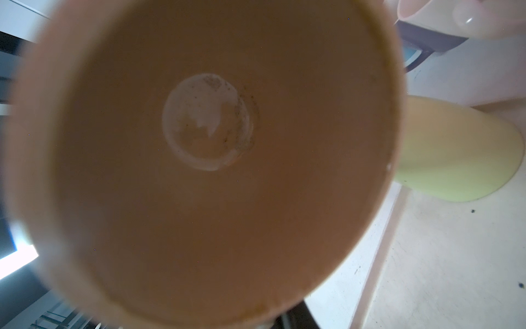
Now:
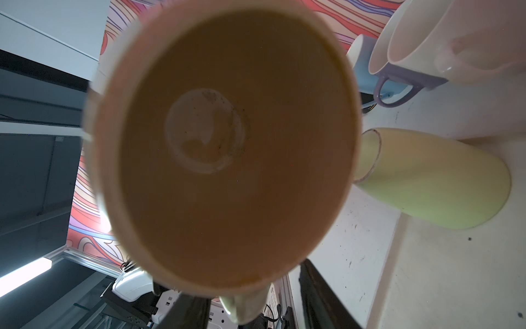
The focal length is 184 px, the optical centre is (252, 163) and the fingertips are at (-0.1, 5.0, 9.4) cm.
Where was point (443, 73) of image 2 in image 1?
[463, 26]
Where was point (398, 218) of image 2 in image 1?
[398, 192]
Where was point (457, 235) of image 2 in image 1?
[460, 208]
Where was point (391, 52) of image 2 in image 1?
[402, 7]
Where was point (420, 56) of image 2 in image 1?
[435, 8]
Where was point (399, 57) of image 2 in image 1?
[411, 11]
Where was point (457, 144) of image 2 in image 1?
[471, 112]
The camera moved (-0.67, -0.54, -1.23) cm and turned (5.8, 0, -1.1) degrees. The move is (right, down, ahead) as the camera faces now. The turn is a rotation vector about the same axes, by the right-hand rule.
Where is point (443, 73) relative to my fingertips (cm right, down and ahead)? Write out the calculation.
In image 1: (463, 26)
Lens distortion: small, but non-square pixels can throw off triangulation
Depth by eye ≈ 15.5 cm
Right of the camera ≈ 16.2 cm
Down from the camera ≈ -7.2 cm
Offset = (right, down, depth) - fingertips = (16.2, -7.2, 15.5) - (-0.1, 5.0, 9.4) = (16.3, -12.2, 6.1) cm
If I closed now, would that point be between the fingertips? no
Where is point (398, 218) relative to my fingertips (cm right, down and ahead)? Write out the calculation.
In image 1: (398, 192)
Lens distortion: small
With the camera's turn undone = (398, 192) rotated by (-5.8, 0, 1.1) degrees = (400, 214)
Shift in y = 214 - 218 = -4 px, too small to triangulate
Depth by eye ≈ 25.7 cm
Right of the camera ≈ 20.5 cm
Down from the camera ≈ 7.1 cm
Offset = (right, down, depth) - fingertips = (20.5, 7.1, 25.7) - (-0.1, 5.0, 9.4) = (20.6, 2.1, 16.3) cm
If I closed now, would that point be between the fingertips? no
